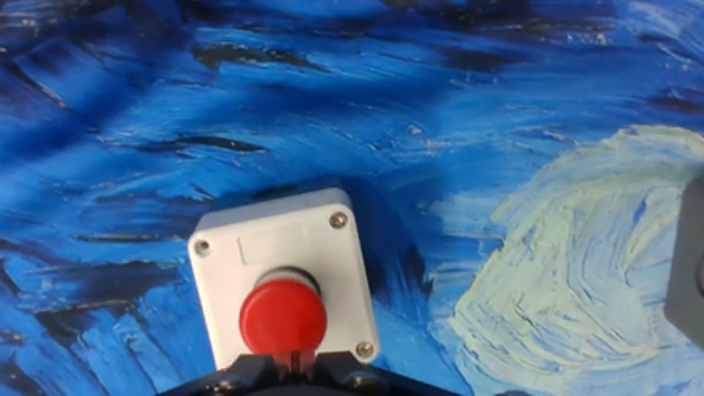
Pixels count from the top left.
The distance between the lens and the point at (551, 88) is 34.0 cm.
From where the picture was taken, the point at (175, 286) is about 35.4 cm away.
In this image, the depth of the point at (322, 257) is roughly 28.9 cm.
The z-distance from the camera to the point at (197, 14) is 32.4 cm.
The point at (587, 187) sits 35.2 cm from the camera.
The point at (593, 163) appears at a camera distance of 34.9 cm.
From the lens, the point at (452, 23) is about 33.1 cm away.
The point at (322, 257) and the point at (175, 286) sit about 10.3 cm from each other.
